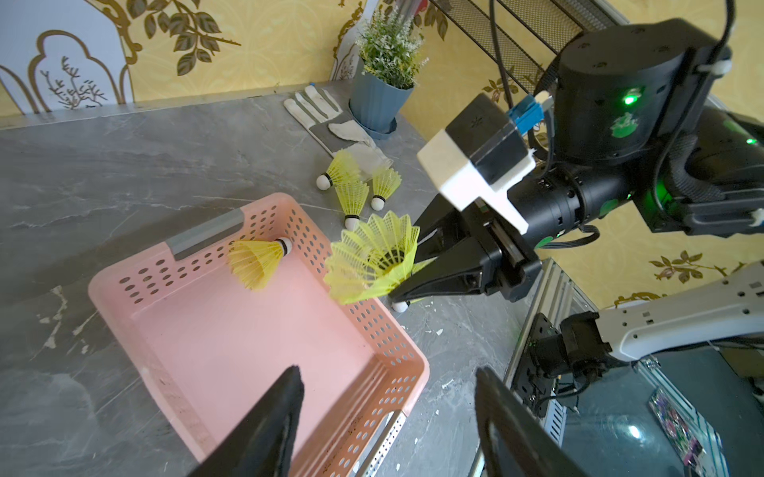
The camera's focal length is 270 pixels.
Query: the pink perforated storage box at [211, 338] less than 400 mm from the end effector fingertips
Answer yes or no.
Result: Yes.
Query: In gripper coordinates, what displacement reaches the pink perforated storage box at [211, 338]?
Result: Left: 202 mm / down: 158 mm / forward: 162 mm.
